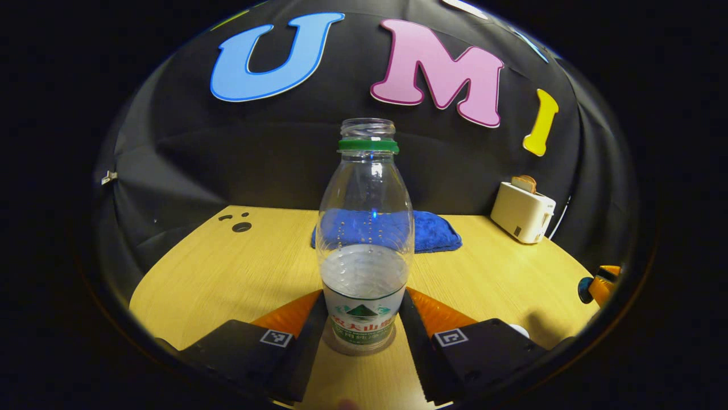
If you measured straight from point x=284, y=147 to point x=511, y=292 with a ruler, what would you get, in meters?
0.601 meters
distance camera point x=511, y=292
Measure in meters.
0.236 meters
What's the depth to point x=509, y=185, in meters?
0.468 meters
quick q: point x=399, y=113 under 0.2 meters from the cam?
No
